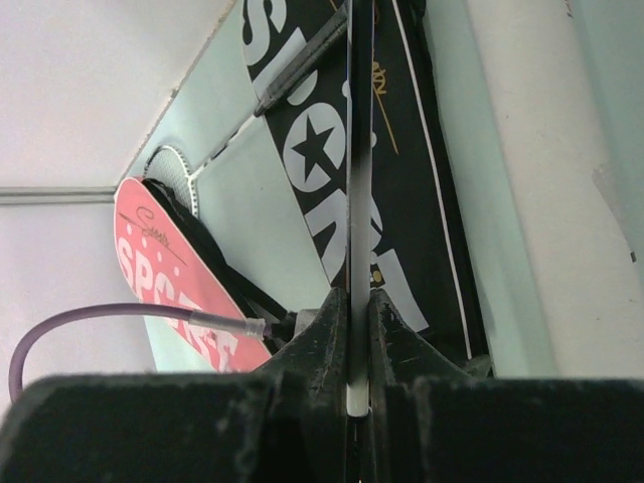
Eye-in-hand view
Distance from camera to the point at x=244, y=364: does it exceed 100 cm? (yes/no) No.
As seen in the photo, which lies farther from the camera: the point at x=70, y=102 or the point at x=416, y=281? For the point at x=70, y=102 versus the point at x=416, y=281, the deeper object is the point at x=70, y=102.
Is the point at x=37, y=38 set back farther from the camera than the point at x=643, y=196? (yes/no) Yes.
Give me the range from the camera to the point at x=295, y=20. In camera coordinates, the point at x=295, y=20 has a depth of 49.6 cm.
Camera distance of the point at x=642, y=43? The distance between the lens and the point at x=642, y=43 is 26.4 cm.
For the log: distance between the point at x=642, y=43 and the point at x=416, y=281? Straight-line distance, the point at x=642, y=43 to the point at x=416, y=281: 24.7 cm.
